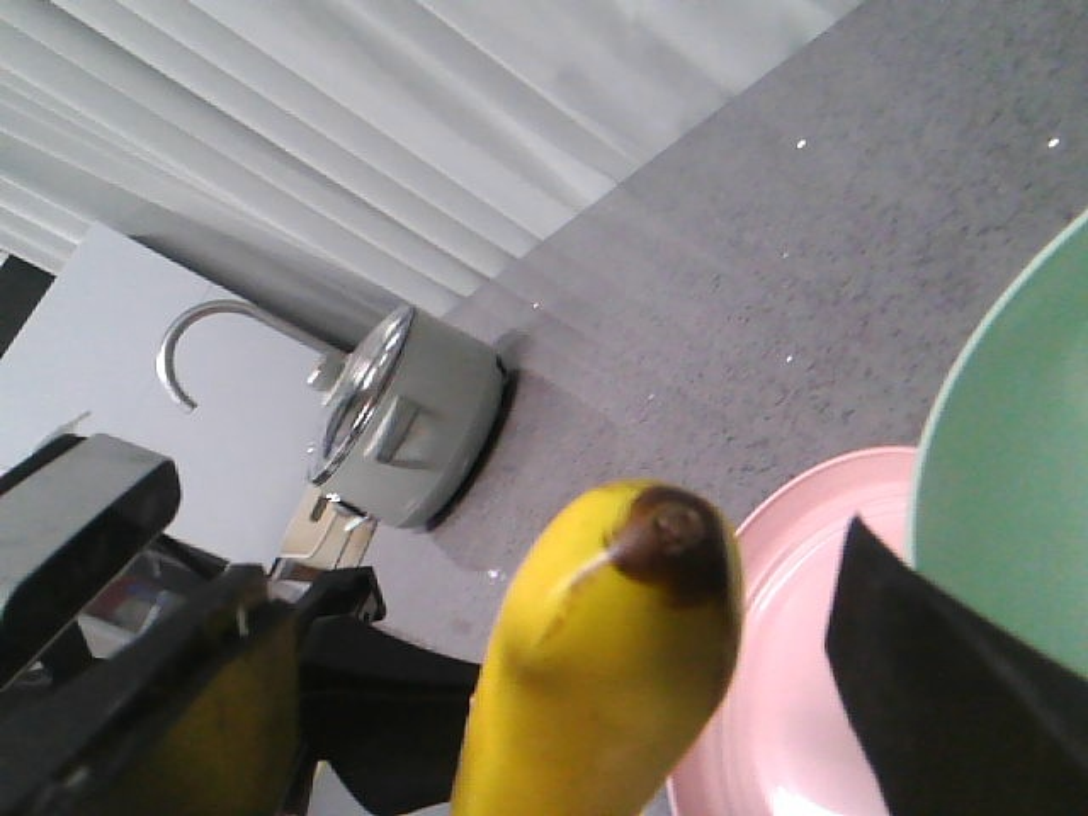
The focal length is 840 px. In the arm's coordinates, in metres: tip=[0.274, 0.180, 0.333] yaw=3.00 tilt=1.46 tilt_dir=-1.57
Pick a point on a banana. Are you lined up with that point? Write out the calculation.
Banana: pixel (609, 658)
Where the gripper would land if lowered vertically: (560, 618)
Offset right in the image: about 0.005 m
Offset up in the image: about -0.009 m
Image right, in the arm's axes = (cos(yaw), sin(yaw)) = (cos(3.00), sin(3.00)) = (-0.990, 0.141)
Image up, in the arm's axes = (-sin(yaw), cos(yaw)) = (-0.141, -0.990)
Move = offset right * image right + offset up * image up = 0.005 * (-0.990, 0.141) + (-0.009) * (-0.141, -0.990) = (-0.004, 0.010) m
Target = tip + move = (0.274, 0.180) + (-0.004, 0.010) = (0.270, 0.190) m
Distance to move = sqrt((-0.004)^2 + 0.010^2) = 0.011 m
Lined up (within 0.02 m)? 0.011 < 0.02, so yes
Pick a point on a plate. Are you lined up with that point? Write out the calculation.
Plate: pixel (776, 752)
Where the gripper would land if lowered vertically: (560, 618)
Offset right in the image: about -0.135 m, ignoring height (the point only appears right of the landing spot because of the viewpoint)
Offset up in the image: about 0.149 m, ignoring height (the point only appears below the landing spot because of the viewpoint)
Image right, in the arm's axes = (cos(yaw), sin(yaw)) = (cos(3.00), sin(3.00)) = (-0.990, 0.141)
Image up, in the arm's axes = (-sin(yaw), cos(yaw)) = (-0.141, -0.990)
Move = offset right * image right + offset up * image up = -0.135 * (-0.990, 0.141) + 0.149 * (-0.141, -0.990) = (0.113, -0.167) m
Target = tip + move = (0.274, 0.180) + (0.113, -0.167) = (0.387, 0.013) m
Distance to move = sqrt(0.113^2 + (-0.167)^2) = 0.202 m
Lined up (within 0.02 m)? 0.202 >= 0.02, so no
